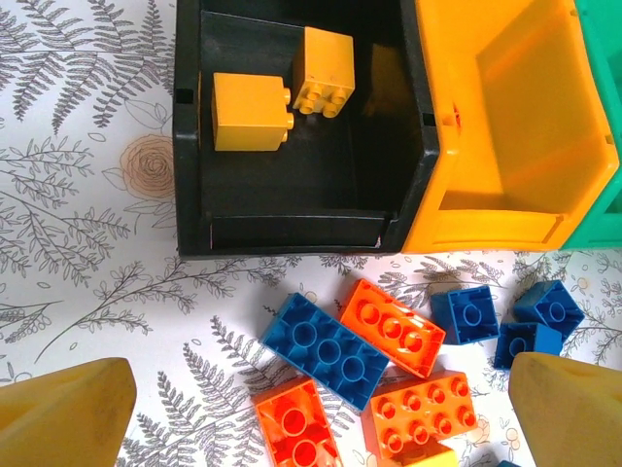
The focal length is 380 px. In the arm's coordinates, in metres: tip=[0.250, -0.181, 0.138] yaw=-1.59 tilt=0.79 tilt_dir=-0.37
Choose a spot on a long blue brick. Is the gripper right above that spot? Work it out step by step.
Long blue brick: pixel (326, 345)
Where the gripper would land: (247, 357)
Offset right in the image ≈ 0.039 m
Offset up in the image ≈ 0.006 m
Image right, in the arm's axes = (cos(yaw), sin(yaw)) = (cos(-1.59), sin(-1.59)) = (-0.019, -1.000)
Image up, in the arm's axes = (-sin(yaw), cos(yaw)) = (1.000, -0.019)
Move = offset right · image right + offset up · image up = 0.039 · (-0.019, -1.000) + 0.006 · (1.000, -0.019) = (0.005, -0.039) m
Goal = tip + move = (0.250, -0.181) + (0.005, -0.039) = (0.255, -0.220) m
Distance to move = √(0.005² + (-0.039)²) = 0.039 m
Lined up (within 0.02 m)? 0.039 ≥ 0.02, so no
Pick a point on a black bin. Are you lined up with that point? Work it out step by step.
Black bin: pixel (292, 235)
Where the gripper would land: (247, 357)
Offset right in the image ≈ 0.015 m
Offset up in the image ≈ 0.059 m
Image right, in the arm's axes = (cos(yaw), sin(yaw)) = (cos(-1.59), sin(-1.59)) = (-0.019, -1.000)
Image up, in the arm's axes = (-sin(yaw), cos(yaw)) = (1.000, -0.019)
Move = offset right · image right + offset up · image up = 0.015 · (-0.019, -1.000) + 0.059 · (1.000, -0.019) = (0.059, -0.016) m
Goal = tip + move = (0.250, -0.181) + (0.059, -0.016) = (0.309, -0.197) m
Distance to move = √(0.059² + (-0.016)²) = 0.061 m
Lined up (within 0.02 m)? 0.061 ≥ 0.02, so no
